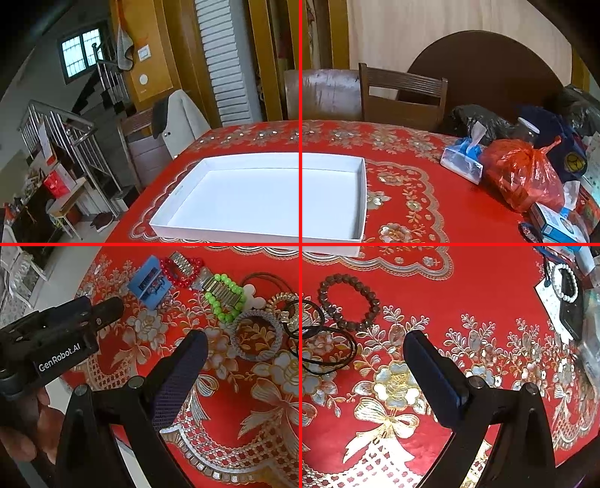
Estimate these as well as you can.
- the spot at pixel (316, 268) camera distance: 28.5 cm
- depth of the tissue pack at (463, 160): 37.1 cm
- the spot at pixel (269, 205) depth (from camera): 35.9 cm
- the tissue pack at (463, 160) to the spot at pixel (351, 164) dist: 26.1 cm
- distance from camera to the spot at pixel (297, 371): 21.4 cm
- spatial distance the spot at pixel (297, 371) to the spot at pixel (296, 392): 2.1 cm
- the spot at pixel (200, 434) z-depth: 17.4 cm
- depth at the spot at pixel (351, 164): 39.0 cm
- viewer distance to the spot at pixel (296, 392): 20.2 cm
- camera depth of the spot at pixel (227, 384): 20.9 cm
